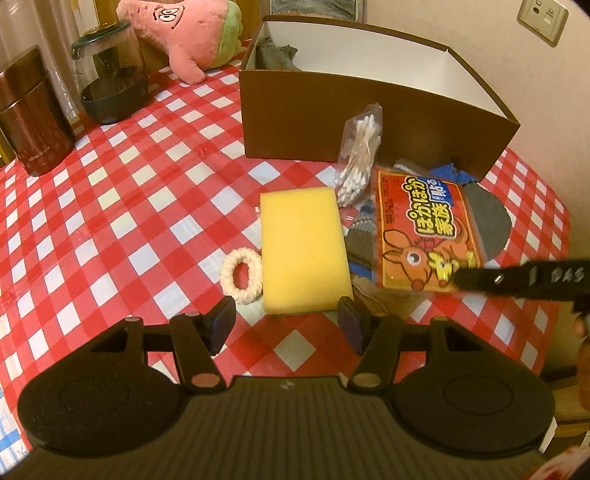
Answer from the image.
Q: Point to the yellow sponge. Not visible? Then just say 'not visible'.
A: (304, 249)
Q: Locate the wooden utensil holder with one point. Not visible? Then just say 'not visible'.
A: not visible
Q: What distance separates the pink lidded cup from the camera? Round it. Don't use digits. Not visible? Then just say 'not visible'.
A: not visible
